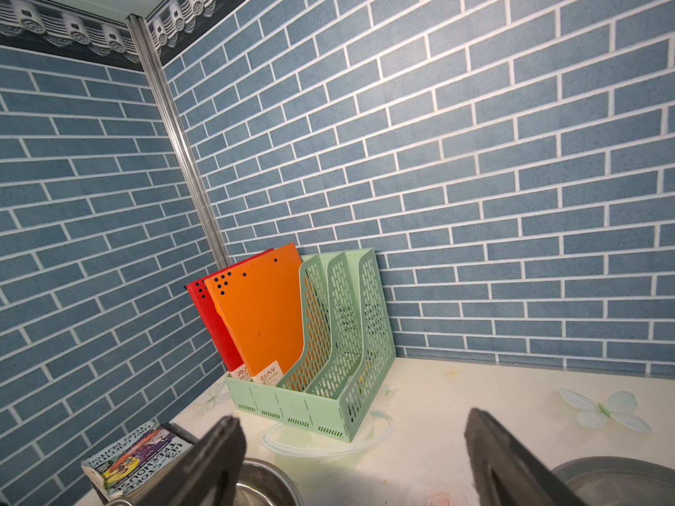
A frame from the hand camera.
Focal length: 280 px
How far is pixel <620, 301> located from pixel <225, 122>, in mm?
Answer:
Approximately 942 mm.
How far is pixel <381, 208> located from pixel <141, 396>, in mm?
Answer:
Approximately 753 mm.
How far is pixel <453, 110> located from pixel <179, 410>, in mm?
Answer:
Approximately 971 mm.
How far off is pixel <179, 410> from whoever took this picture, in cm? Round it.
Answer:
Approximately 81 cm.
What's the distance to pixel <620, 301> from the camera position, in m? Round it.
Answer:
Approximately 0.47 m.
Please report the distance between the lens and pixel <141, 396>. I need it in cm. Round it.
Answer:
Approximately 74 cm.
